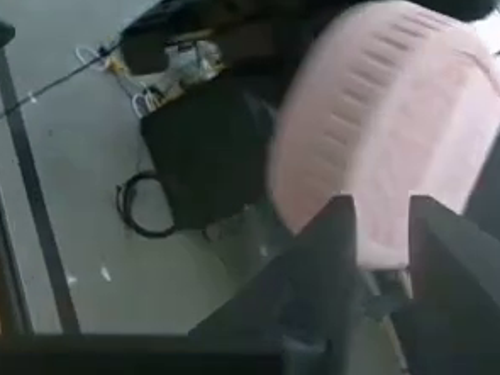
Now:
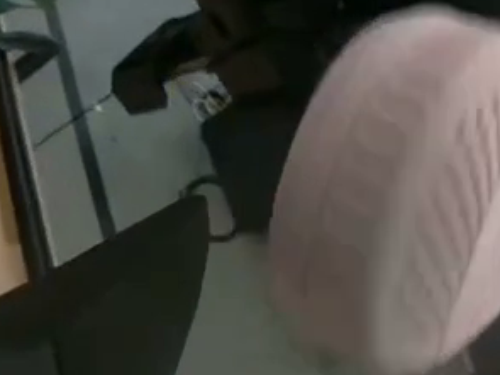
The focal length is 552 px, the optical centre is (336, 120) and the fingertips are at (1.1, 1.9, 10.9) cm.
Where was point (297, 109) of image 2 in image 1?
[287, 72]
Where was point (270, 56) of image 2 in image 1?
[266, 31]
